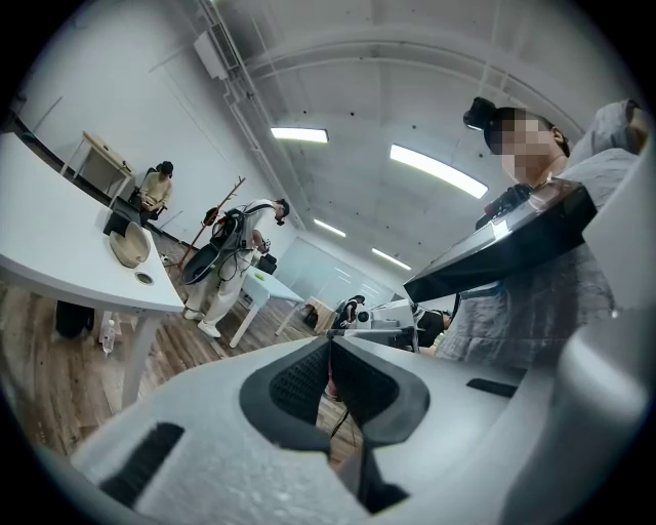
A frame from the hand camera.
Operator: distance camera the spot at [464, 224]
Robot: 95.3 inches
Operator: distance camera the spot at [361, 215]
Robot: 176.9 inches
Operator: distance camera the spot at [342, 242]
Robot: 213.8 inches
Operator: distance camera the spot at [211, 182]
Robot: 105.7 inches
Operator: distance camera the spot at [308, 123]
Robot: 96.9 inches
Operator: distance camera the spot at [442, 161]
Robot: 48.9 inches
